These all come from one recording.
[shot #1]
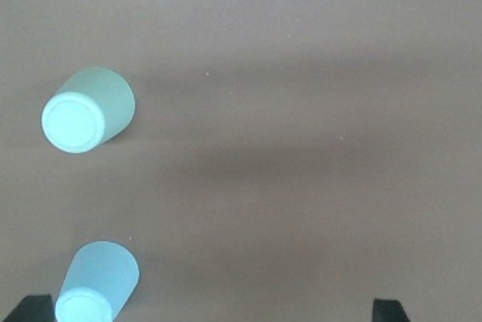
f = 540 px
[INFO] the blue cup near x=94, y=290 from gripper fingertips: 15.6 inches.
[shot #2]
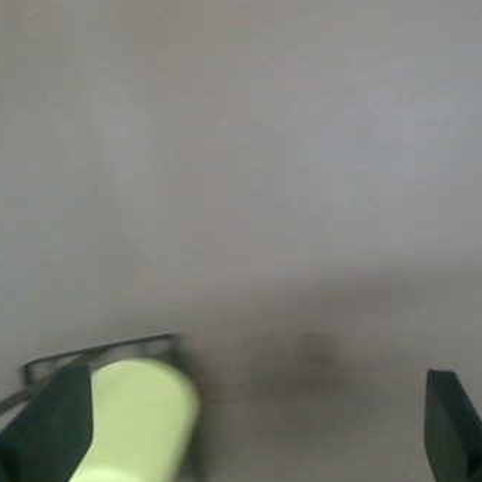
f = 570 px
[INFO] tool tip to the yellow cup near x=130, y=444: 7.7 inches.
